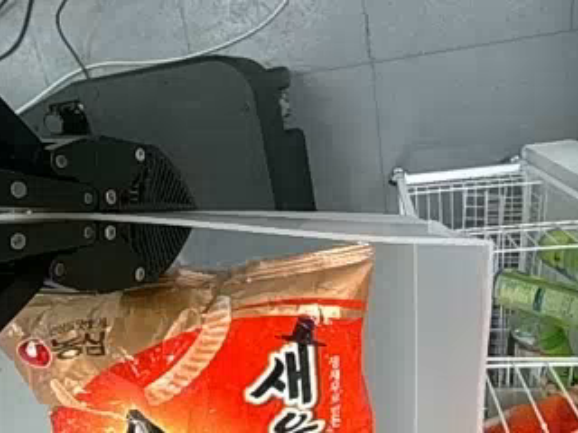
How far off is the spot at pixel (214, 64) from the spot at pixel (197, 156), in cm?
14.9 centimeters

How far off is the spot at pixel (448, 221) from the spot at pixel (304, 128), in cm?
40.9 centimeters

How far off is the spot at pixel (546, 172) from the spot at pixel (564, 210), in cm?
14.6 centimeters

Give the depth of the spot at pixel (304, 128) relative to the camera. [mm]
931 millimeters

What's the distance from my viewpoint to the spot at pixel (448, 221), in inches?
36.0 inches

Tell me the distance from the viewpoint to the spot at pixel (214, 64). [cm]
59.8 centimeters

